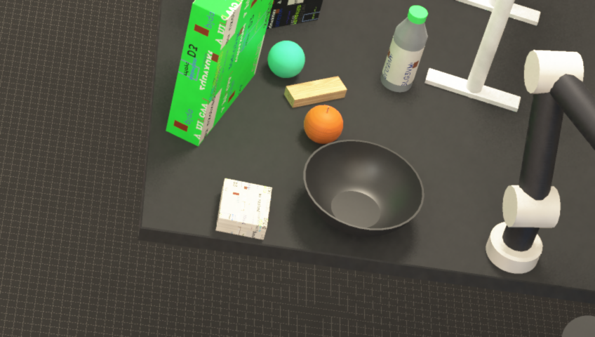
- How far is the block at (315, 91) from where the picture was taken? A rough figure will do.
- Approx. 3.0 meters
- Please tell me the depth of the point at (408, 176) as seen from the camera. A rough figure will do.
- Approx. 2.9 meters
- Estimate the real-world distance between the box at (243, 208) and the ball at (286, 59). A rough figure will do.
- Approx. 0.3 meters
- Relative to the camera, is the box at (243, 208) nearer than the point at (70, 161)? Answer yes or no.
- Yes
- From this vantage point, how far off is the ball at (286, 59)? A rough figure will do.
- Approx. 3.0 meters
